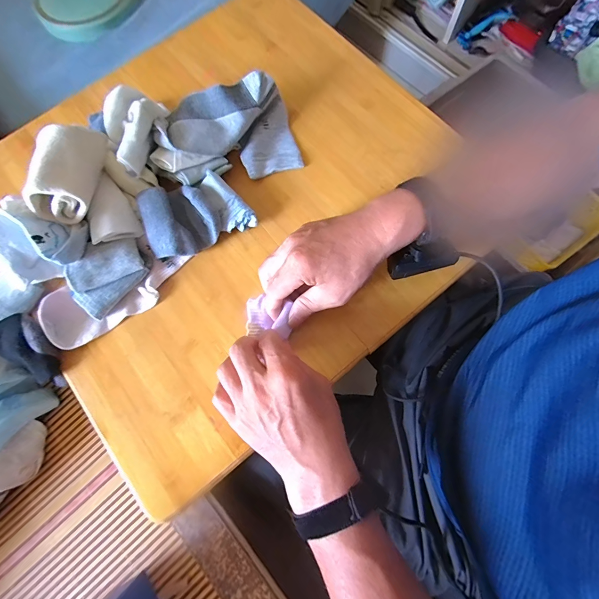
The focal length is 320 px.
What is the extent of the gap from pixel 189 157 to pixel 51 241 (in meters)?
0.179

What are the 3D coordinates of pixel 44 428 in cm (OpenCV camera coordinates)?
(-31.5, 15.9, 40.0)

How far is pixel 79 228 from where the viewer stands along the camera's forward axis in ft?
1.228

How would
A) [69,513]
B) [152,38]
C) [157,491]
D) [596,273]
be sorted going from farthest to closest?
[152,38], [69,513], [157,491], [596,273]

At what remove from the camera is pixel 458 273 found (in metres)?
0.392

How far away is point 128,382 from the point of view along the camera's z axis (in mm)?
377

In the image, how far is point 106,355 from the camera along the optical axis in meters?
0.387

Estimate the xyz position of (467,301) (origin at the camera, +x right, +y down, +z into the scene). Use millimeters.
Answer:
(250, 3, 484)

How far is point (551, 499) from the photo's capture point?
229 mm

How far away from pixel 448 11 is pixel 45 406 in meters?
1.441

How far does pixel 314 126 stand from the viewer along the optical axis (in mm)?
463

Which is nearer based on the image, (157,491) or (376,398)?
(157,491)

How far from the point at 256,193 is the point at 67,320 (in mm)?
285

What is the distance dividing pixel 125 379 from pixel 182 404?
75 mm

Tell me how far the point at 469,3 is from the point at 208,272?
125.5 cm

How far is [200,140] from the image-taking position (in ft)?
1.304

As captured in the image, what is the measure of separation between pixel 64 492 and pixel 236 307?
0.307 metres

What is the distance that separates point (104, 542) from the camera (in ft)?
1.244

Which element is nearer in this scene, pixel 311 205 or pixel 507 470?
pixel 507 470

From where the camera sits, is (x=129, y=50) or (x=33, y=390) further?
(x=129, y=50)

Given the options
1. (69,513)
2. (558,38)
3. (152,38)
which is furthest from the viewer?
(558,38)

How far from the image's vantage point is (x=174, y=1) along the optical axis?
0.707 m

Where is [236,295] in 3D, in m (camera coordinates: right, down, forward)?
(-0.077, -0.004, 0.399)
